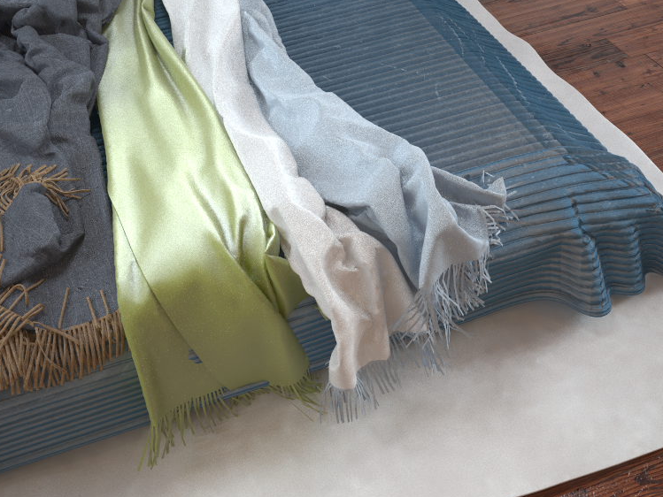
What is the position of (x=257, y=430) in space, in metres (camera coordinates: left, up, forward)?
(0.14, -0.34, 1.57)

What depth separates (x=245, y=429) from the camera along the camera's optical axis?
157 cm

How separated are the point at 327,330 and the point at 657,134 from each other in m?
1.12

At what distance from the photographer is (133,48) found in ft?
6.50

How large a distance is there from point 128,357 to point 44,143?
0.52m

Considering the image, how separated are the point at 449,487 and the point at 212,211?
2.09 ft

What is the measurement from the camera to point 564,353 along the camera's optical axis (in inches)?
62.1

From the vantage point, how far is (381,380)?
62.8 inches

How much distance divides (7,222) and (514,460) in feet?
3.41

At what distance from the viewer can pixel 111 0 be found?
2.11 metres

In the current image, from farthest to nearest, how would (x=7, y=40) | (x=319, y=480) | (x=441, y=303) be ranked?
(x=7, y=40) > (x=441, y=303) > (x=319, y=480)

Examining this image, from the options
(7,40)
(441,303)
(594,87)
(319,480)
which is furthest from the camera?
(594,87)

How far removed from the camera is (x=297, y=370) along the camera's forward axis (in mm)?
1532

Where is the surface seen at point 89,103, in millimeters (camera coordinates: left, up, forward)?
(572, 339, 1795)

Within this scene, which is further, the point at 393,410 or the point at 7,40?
the point at 7,40

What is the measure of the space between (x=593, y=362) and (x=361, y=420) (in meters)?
0.46

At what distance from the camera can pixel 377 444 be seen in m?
1.51

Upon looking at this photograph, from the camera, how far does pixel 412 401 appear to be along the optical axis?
5.09 ft

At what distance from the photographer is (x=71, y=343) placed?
4.63 feet

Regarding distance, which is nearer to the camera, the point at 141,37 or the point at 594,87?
the point at 141,37

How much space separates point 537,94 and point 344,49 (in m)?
0.51

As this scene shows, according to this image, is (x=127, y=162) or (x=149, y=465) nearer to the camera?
(x=149, y=465)

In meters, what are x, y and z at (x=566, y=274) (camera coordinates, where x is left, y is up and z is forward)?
(-0.47, -0.05, 1.59)
